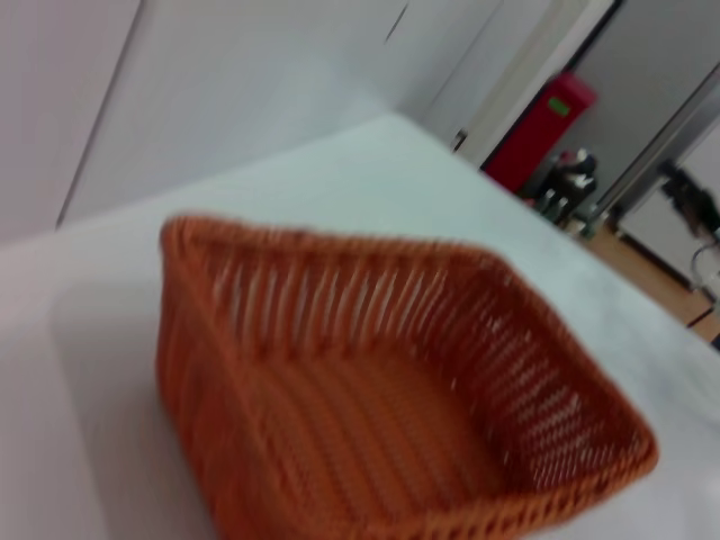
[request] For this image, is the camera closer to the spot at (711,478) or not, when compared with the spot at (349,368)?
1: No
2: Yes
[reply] 1
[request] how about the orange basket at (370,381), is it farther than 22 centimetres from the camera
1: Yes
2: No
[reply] 1
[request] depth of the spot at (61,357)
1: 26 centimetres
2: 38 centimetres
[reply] 2
